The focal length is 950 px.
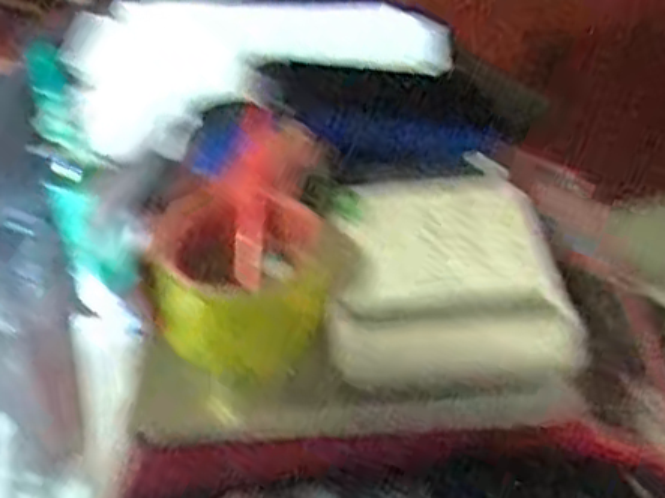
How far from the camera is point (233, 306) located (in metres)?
0.485

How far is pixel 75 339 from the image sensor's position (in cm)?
65.5

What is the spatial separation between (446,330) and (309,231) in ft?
0.301

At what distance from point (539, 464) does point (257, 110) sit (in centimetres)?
26.3

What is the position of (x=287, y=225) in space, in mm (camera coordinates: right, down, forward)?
(-25, -13, 519)

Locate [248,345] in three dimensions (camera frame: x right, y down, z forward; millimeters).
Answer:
(-44, 50, 493)

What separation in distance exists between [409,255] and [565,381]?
11.8 centimetres

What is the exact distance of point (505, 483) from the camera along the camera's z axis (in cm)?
50.8

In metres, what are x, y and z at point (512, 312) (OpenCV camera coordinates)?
(0.093, 0.033, 0.486)

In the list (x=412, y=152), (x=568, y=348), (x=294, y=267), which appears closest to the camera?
(x=568, y=348)

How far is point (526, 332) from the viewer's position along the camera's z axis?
479 mm

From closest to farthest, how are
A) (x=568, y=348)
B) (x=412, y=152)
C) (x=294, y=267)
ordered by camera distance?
(x=568, y=348)
(x=294, y=267)
(x=412, y=152)

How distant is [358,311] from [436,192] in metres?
0.127

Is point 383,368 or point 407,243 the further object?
point 407,243

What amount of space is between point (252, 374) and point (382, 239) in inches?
4.52

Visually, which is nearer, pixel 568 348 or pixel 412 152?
pixel 568 348

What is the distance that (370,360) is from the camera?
48.8 centimetres

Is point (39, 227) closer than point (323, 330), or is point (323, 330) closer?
point (323, 330)

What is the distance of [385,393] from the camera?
0.490 meters

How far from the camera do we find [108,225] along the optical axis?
67.1 cm

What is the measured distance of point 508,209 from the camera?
56.5cm

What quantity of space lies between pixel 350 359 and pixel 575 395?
115 mm

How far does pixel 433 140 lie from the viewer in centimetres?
62.0
